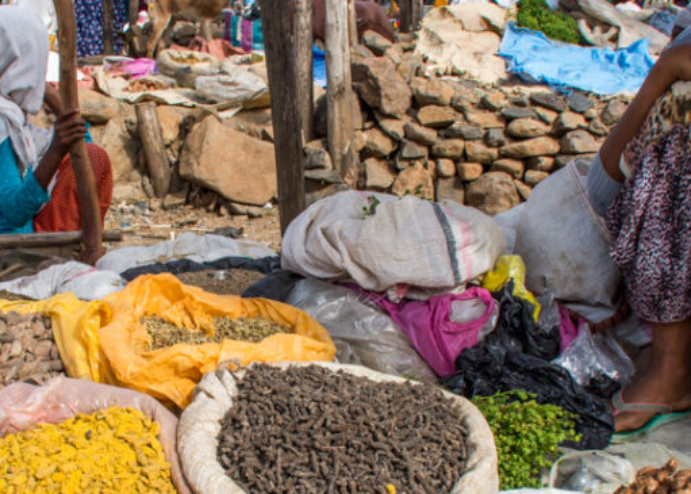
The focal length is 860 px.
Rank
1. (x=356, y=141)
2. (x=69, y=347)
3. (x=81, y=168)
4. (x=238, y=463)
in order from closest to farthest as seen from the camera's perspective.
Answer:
(x=238, y=463)
(x=69, y=347)
(x=81, y=168)
(x=356, y=141)

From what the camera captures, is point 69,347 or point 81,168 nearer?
point 69,347

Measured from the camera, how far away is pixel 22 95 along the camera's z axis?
12.5 ft

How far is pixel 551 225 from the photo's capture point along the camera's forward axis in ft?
10.4

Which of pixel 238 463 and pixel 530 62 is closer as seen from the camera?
pixel 238 463

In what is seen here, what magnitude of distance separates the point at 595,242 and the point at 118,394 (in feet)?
5.58

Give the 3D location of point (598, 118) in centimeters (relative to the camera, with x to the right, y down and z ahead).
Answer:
(183, -92, 661)

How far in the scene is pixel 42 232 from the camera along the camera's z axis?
404 centimetres

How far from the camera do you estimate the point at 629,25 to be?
26.0 ft

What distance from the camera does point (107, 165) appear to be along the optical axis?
433 centimetres

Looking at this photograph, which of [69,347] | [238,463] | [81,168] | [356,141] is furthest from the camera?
[356,141]

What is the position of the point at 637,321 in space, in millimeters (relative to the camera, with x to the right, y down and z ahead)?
(1025, 269, 3127)

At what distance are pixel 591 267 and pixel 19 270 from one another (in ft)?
8.02

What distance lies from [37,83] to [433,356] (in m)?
2.18

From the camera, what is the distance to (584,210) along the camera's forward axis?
10.2 ft

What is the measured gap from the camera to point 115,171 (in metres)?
6.61

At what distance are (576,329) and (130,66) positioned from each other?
6122 millimetres

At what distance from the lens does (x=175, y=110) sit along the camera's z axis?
22.6ft

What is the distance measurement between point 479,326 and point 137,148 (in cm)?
446

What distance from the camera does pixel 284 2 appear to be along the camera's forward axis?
12.0 ft

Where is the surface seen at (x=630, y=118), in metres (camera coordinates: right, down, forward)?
(0.89, -0.40, 2.86)

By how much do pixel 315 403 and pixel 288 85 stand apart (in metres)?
1.67

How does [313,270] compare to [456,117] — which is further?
[456,117]
